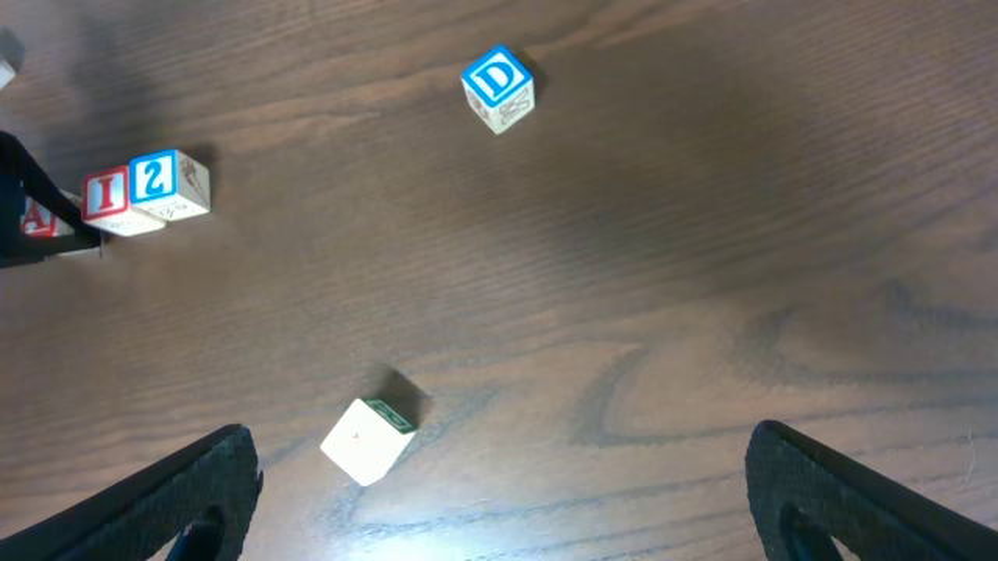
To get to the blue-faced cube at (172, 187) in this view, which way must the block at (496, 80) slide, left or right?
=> Left
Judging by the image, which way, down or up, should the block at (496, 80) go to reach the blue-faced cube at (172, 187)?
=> Down
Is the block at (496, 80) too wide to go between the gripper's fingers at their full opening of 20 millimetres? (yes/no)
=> Yes
